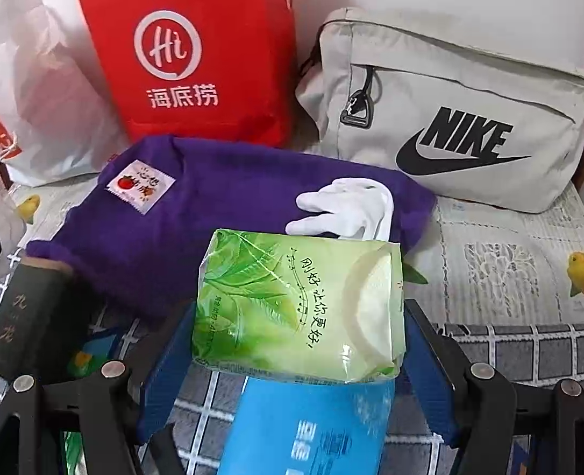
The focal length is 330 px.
### distance from camera to the surface at (113,36)?
About 28.8 cm from the camera.

### What is the depth value of the surface at (371,186)?
The surface at (371,186) sits about 28.1 cm away.

### Which of these two is further from the camera: the surface at (152,315), the surface at (248,53)?
The surface at (248,53) is the farther one.

### From the surface at (113,36), how far is the surface at (152,315)?
That's roughly 30.8 cm.

### Would you say the surface at (549,91) lies more than 10 cm from where the camera is? (yes/no)
Yes

### The surface at (323,197) — depth?
About 29.7 cm from the camera.

### Depth to the surface at (103,276), please.
About 26.3 cm from the camera.

